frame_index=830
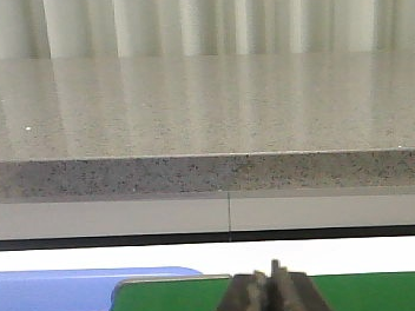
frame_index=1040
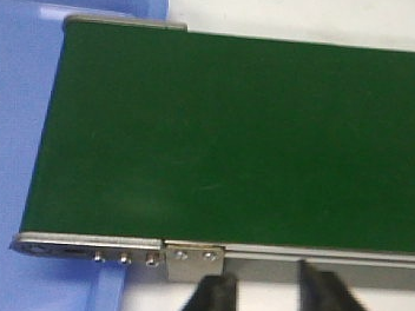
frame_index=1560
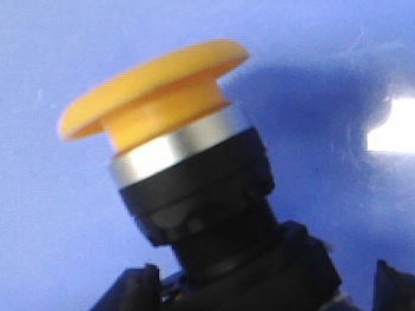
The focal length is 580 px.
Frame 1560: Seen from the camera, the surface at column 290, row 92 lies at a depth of 155 millimeters.
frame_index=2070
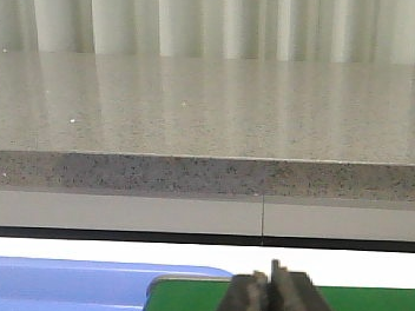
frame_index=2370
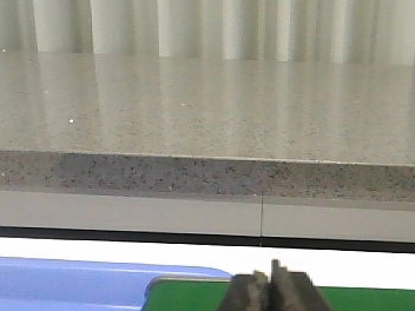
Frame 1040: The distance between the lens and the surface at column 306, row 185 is 337 millimeters.
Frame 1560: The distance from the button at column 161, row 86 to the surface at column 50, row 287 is 94 millimeters.
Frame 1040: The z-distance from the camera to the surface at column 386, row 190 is 336 millimeters.
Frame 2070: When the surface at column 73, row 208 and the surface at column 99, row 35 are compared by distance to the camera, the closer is the surface at column 73, row 208.
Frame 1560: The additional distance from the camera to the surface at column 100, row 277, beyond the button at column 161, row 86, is 67 millimeters.
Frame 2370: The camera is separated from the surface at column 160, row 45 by 1104 millimeters.
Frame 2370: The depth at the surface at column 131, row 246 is 589 millimeters.
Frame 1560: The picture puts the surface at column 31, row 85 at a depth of 170 millimeters.
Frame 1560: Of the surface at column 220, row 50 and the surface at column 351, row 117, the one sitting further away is the surface at column 351, row 117.
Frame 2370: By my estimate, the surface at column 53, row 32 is 1136 millimeters from the camera.
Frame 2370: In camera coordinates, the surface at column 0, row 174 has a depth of 601 millimeters.
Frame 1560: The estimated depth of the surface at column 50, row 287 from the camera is 173 millimeters.
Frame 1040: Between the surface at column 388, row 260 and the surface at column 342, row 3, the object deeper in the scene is the surface at column 342, row 3.
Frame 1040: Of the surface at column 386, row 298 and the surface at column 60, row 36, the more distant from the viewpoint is the surface at column 60, row 36.
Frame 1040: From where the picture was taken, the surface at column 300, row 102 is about 363 millimeters away.
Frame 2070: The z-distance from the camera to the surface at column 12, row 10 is 1143 millimeters.
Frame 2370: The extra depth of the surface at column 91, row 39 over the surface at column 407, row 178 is 611 millimeters.
